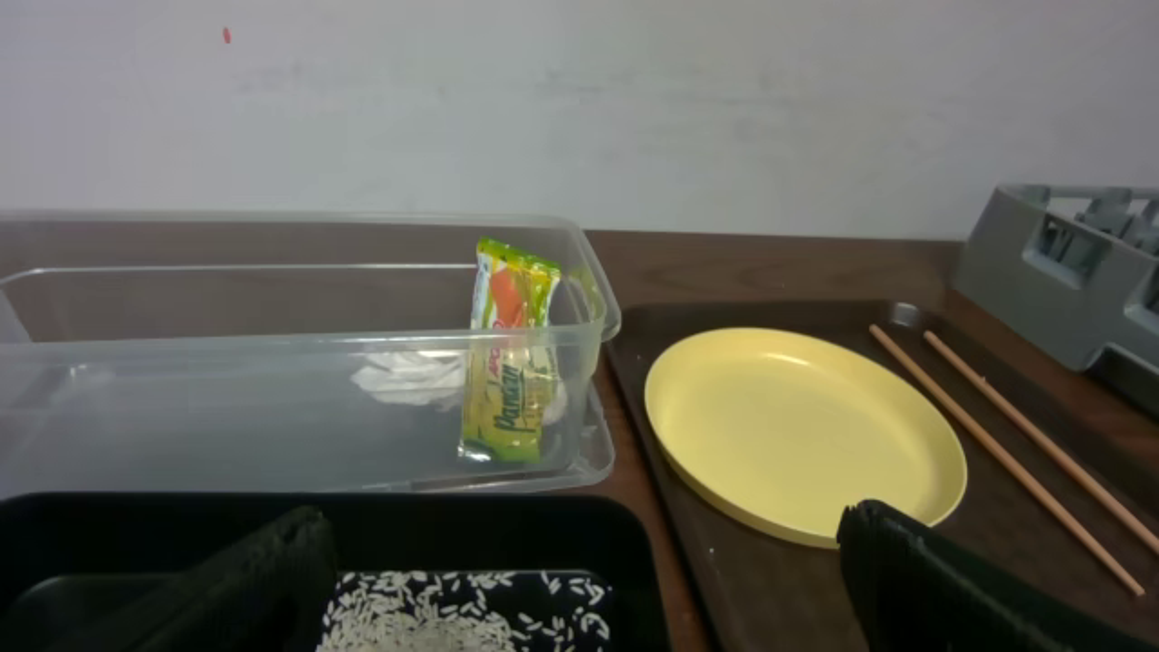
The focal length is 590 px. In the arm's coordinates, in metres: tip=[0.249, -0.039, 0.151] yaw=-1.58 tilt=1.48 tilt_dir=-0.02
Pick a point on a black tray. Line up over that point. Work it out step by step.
Black tray: at (91, 544)
Spot straight below the gripper: below the picture
Offset right in the picture ≈ -0.188 m
Offset up in the picture ≈ 0.094 m
Picture right, in the arm's axes = (cos(yaw), sin(yaw)) = (cos(-1.58), sin(-1.58)) = (-0.009, -1.000)
Picture up, in the arm's axes = (-sin(yaw), cos(yaw)) = (1.000, -0.009)
Move = offset right × picture right + offset up × picture up = -0.188 × (-0.009, -1.000) + 0.094 × (1.000, -0.009) = (0.096, 0.187) m
New position = tip + move = (0.249, -0.039) + (0.096, 0.187) = (0.345, 0.148) m
Distance to move = √(0.096² + 0.187²) = 0.210 m
Lined up already (within 0.02 m)? 0.210 ≥ 0.02, so no
